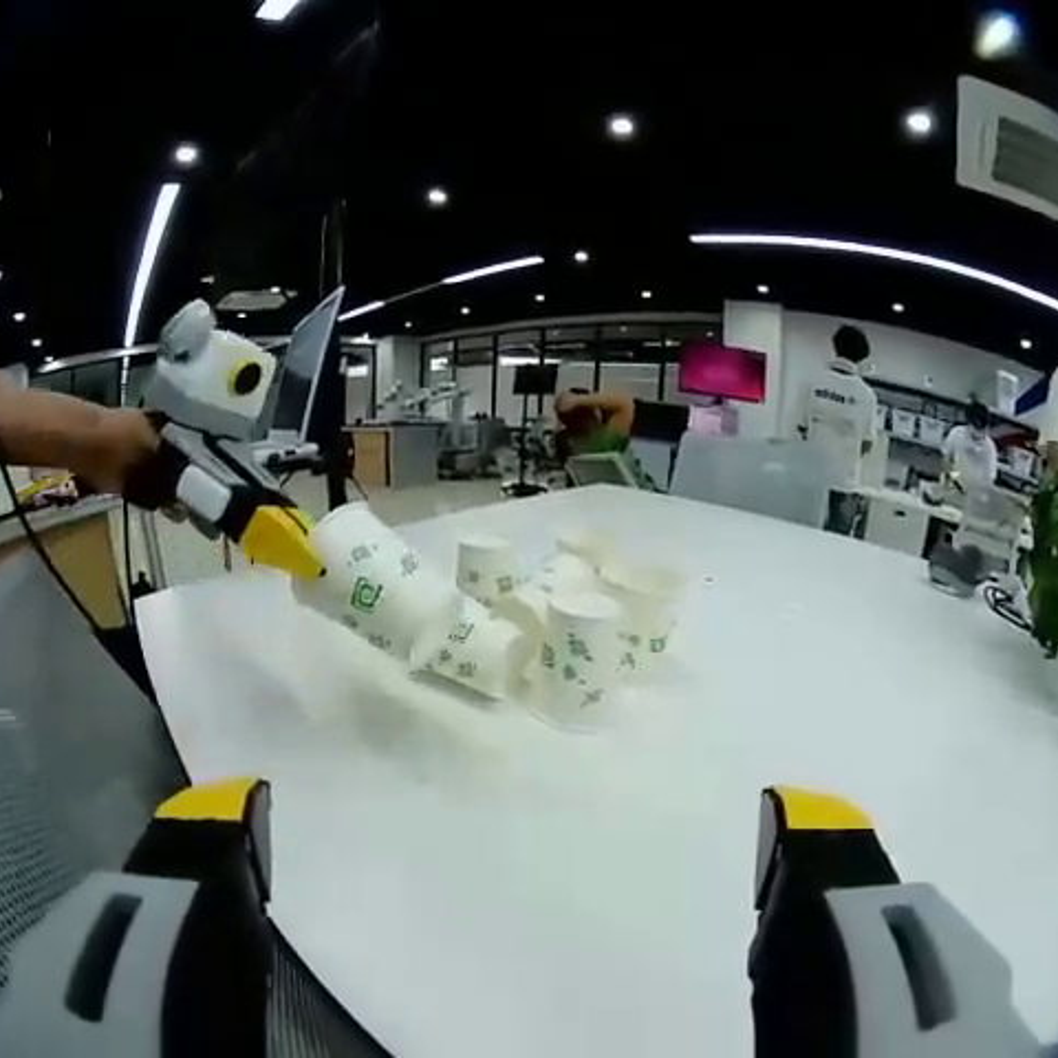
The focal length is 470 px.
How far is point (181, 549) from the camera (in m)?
2.838
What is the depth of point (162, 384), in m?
0.203
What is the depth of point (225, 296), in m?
3.841
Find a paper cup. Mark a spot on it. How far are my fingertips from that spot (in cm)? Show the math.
Where the fingertips would meet: pixel (549, 755), depth ≈ 12.8 cm
Paper cup: pixel (472, 649), depth ≈ 32.1 cm
Forward = object depth - fingertip depth = 32.1 - 12.8 = 19.3 cm
Right of the fingertips ≈ -3.8 cm
Down from the fingertips ≈ 0.2 cm
Distance = √(forward² + right² + down²) = √(19.3² + (-3.8)² + 0.2²) = 19.7 cm
